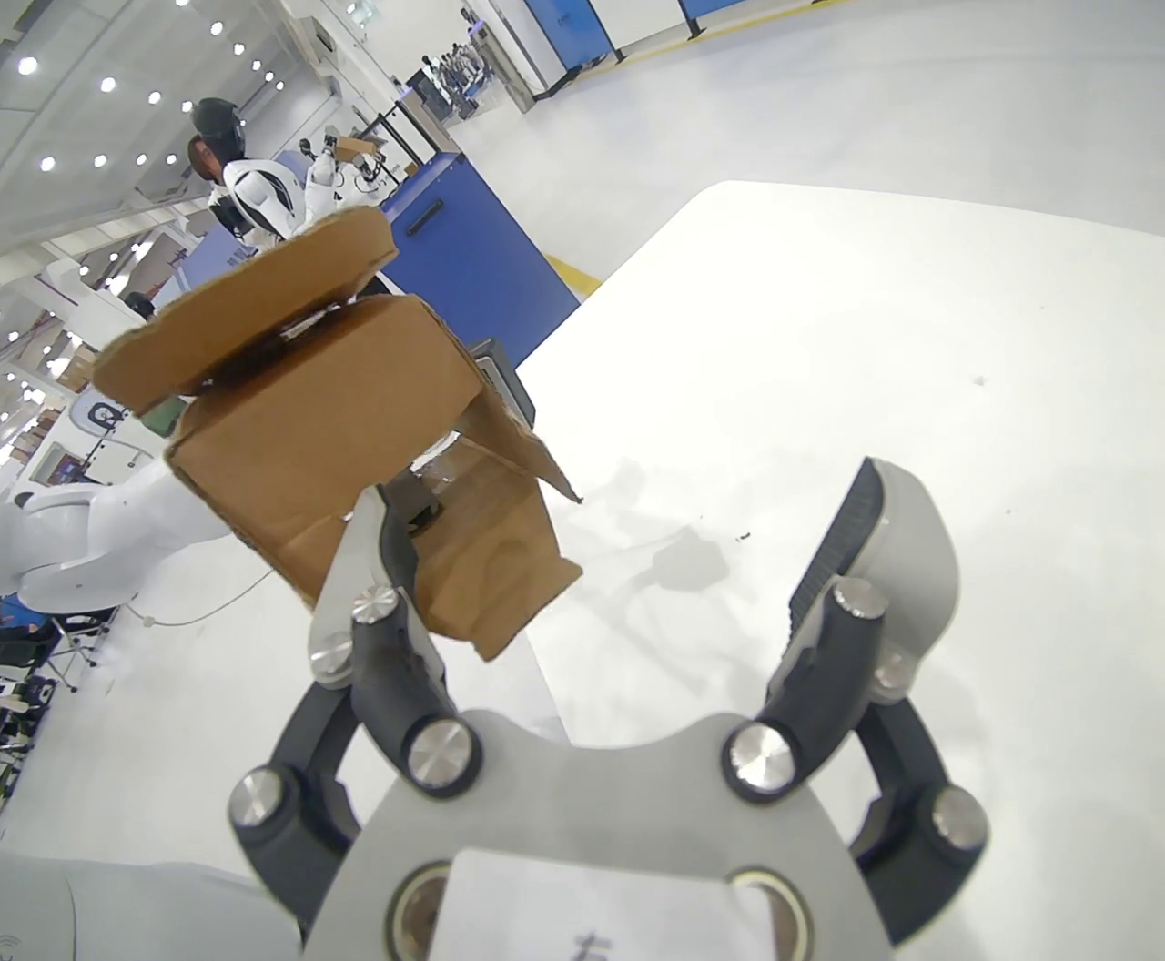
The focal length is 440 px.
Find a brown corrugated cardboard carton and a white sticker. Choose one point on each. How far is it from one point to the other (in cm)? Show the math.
Brown corrugated cardboard carton: pixel (301, 421), depth ~ 12.6 cm
White sticker: pixel (503, 905), depth ~ 4.5 cm
Gap in the image plane ~ 9.8 cm
Depth gap = 12.6 - 4.5 = 8.1 cm
Distance = sqrt(gap in the image plane**2 + depth gap**2) = sqrt(9.8**2 + 8.1**2) = 12.7 cm
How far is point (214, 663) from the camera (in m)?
2.086
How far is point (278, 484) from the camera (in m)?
0.123
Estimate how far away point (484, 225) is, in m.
1.314
